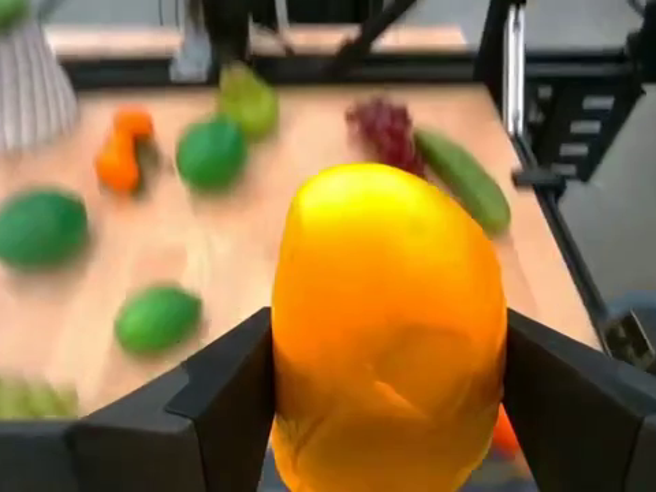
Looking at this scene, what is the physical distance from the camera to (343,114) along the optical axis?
58.1cm

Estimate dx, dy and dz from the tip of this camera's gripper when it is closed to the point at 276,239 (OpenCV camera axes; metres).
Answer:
(-0.065, -0.026, 0.339)

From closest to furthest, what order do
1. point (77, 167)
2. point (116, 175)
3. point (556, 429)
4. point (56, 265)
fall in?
point (556, 429) → point (56, 265) → point (116, 175) → point (77, 167)

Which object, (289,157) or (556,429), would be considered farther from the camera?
(289,157)

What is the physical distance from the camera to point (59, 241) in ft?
1.332

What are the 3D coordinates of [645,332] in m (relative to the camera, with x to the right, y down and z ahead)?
(0.236, 0.065, 0.317)

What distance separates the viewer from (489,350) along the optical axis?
82mm

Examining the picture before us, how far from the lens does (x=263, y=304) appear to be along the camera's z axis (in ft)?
1.316

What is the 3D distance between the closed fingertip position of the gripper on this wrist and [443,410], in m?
0.032

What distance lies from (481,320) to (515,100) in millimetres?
557

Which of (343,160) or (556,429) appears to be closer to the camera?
(556,429)

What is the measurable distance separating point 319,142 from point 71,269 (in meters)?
0.301

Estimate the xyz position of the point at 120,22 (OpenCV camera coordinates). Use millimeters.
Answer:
(-1202, -1300, 2610)

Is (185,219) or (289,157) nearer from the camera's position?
(185,219)

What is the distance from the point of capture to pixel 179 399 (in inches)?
2.44

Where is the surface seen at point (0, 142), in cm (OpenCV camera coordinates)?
(-38.0, -12.0, 52.5)

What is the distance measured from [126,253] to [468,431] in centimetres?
42.3

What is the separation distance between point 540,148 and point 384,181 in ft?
2.331

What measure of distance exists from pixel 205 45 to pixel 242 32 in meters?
0.072

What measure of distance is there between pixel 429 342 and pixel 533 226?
0.428 metres

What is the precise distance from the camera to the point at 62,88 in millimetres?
543

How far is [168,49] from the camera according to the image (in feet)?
2.198

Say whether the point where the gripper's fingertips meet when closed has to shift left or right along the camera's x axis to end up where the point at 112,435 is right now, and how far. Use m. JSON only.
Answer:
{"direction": "left", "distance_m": 0.034}

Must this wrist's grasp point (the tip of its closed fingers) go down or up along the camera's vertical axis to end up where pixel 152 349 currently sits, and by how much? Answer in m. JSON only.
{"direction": "down", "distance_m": 0.062}

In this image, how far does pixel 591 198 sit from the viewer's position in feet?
5.363

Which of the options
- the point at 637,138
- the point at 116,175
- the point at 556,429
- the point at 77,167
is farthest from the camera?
the point at 637,138

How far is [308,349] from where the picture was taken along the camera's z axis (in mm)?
80
